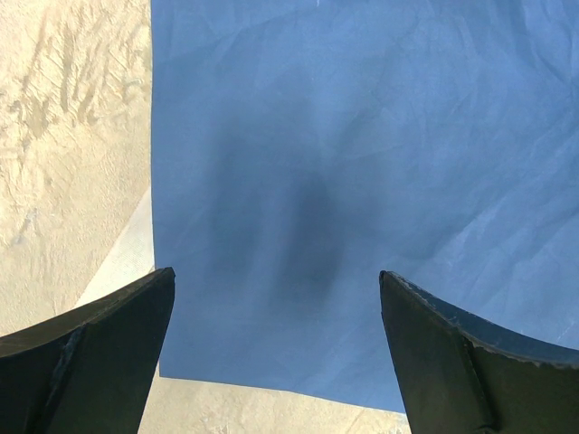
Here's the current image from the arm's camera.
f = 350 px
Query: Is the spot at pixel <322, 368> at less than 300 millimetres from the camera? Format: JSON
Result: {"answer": true}
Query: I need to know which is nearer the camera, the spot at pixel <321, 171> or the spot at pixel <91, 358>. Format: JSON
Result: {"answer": "spot at pixel <91, 358>"}
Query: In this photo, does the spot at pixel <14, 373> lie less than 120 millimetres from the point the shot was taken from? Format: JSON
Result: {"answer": true}
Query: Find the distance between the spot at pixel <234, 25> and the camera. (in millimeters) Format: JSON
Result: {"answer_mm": 172}
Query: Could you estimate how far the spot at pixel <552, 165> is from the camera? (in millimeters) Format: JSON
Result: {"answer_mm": 184}
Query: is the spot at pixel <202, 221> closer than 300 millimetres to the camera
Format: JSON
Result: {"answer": true}
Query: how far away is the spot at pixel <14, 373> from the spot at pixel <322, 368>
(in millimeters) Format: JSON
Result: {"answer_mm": 175}
